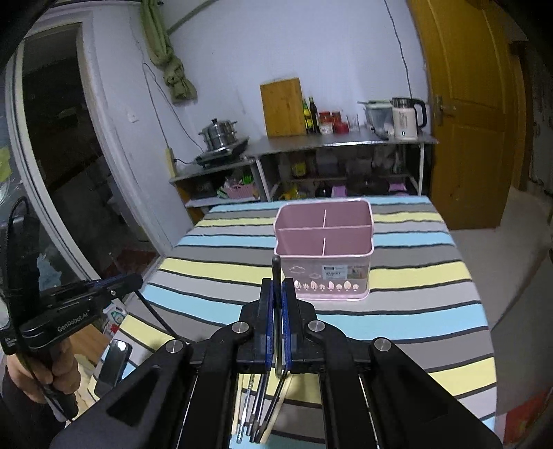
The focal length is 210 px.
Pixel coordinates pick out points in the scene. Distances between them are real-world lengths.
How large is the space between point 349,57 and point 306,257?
151.3 centimetres

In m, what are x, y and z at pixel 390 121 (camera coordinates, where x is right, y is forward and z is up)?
(0.719, 1.056, 0.688)

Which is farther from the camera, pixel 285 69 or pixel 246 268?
pixel 285 69

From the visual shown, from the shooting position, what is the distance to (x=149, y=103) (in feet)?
3.839

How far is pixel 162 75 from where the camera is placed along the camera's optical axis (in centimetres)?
120.4

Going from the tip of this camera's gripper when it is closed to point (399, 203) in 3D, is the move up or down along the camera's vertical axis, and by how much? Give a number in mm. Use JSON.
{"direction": "up", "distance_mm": 116}

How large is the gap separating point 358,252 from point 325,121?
1.292 meters

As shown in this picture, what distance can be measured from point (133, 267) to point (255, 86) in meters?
2.029

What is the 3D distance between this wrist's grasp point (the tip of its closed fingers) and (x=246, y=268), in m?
0.334

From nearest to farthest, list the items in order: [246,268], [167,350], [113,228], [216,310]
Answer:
[167,350] < [216,310] < [246,268] < [113,228]

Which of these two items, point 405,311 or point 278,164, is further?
point 278,164

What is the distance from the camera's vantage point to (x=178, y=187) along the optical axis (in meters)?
1.540

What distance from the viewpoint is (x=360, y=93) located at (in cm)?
117.7

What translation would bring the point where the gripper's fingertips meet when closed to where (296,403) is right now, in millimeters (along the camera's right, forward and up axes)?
(27, 84, -193)

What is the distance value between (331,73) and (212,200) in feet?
4.248

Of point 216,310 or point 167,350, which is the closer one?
point 167,350

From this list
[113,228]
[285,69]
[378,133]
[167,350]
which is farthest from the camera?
[113,228]

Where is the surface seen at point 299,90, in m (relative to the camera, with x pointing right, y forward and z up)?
(0.172, 1.248, 0.987)

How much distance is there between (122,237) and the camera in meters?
2.470

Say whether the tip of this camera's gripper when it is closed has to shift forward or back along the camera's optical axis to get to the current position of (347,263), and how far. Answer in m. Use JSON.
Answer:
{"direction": "forward", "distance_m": 0.153}

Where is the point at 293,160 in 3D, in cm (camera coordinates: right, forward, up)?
(13.4, 151.9, 52.9)

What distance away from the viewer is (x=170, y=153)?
1398 millimetres

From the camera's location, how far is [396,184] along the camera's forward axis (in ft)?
4.283

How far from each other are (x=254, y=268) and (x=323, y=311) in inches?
7.18

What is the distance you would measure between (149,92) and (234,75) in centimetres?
67.5

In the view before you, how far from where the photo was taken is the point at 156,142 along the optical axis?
130.1 centimetres

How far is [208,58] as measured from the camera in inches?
48.86
